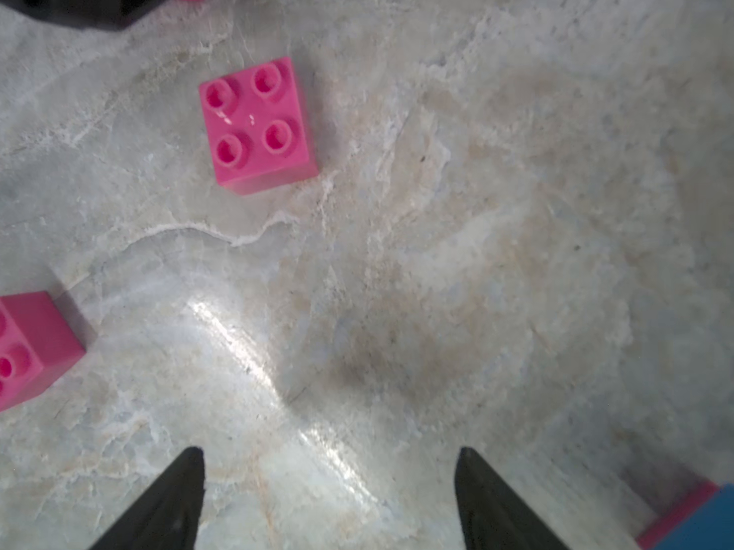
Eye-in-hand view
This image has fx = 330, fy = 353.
The spot at (x=615, y=343) has a depth from the camera of 12.3 cm.
The vector from the spot at (x=576, y=255) to the spot at (x=468, y=387) has a length of 5.6 cm.
The z-distance from the camera to the spot at (x=581, y=72) is 11.7 cm.
In this photo, of the spot at (x=706, y=539) and the spot at (x=48, y=164), the more distant one is the spot at (x=48, y=164).
The camera sees the spot at (x=545, y=227) at a depth of 12.1 cm.
